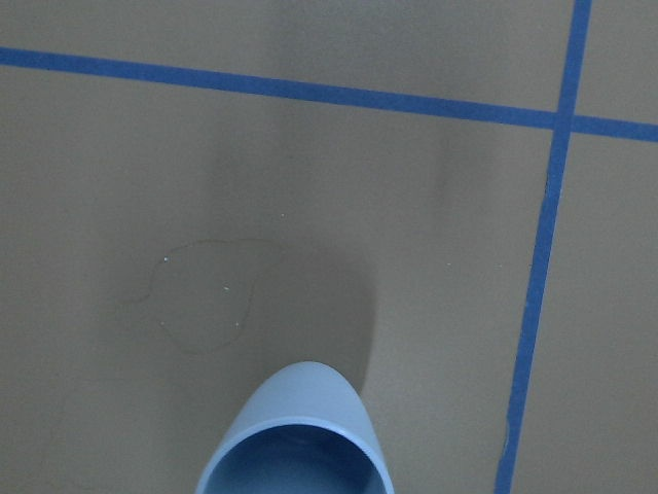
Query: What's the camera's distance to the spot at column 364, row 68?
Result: About 26.0 centimetres
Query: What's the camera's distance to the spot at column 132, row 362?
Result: About 26.8 centimetres
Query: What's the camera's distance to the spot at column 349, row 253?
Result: About 26.6 centimetres
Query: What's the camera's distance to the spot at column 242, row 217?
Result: About 26.4 centimetres
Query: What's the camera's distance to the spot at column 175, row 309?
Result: About 26.7 centimetres
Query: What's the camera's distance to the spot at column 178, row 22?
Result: About 25.6 centimetres
